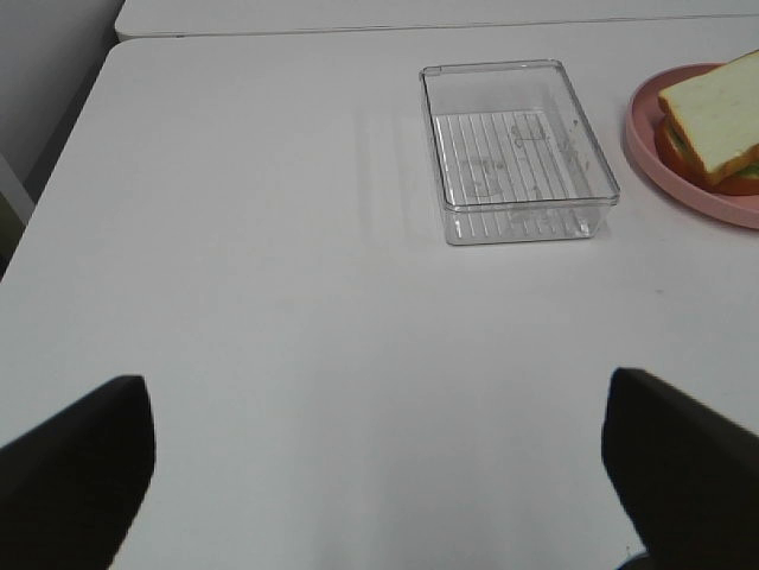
Lining my fingers up with the pink plate near x=739, y=210 takes a sideways move of 28.8 cm to the right.
The remaining forward travel before the fingers are even with the pink plate near x=739, y=210 is 34.1 cm.
